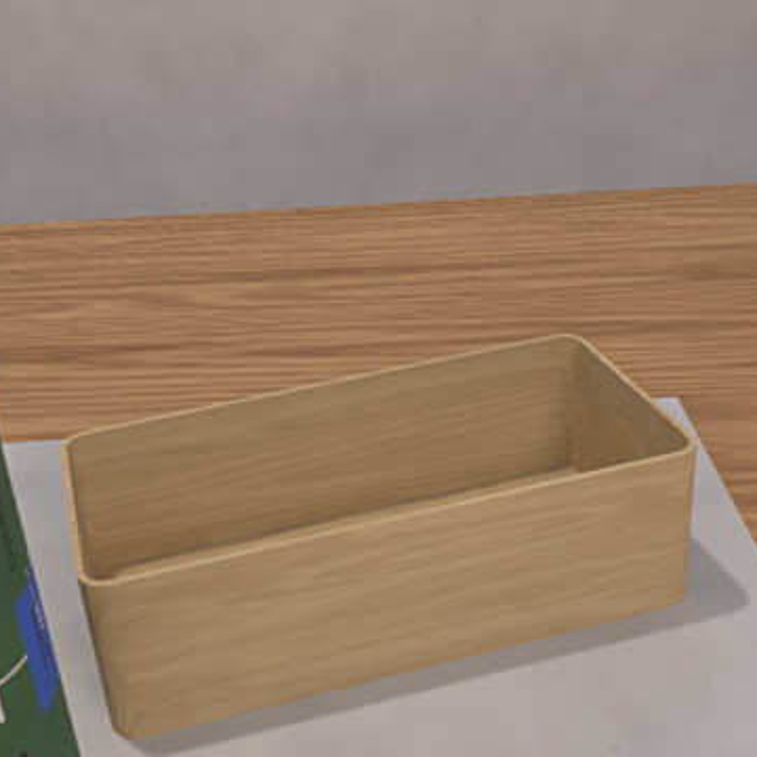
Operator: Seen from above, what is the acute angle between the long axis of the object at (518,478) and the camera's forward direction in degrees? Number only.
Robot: 74
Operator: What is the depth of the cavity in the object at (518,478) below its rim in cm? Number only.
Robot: 5
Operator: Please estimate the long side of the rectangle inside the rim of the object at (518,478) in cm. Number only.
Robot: 17
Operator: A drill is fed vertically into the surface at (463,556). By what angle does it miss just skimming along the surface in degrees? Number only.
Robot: 0
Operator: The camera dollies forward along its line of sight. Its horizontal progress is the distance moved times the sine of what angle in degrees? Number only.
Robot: 62
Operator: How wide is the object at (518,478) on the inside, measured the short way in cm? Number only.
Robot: 8
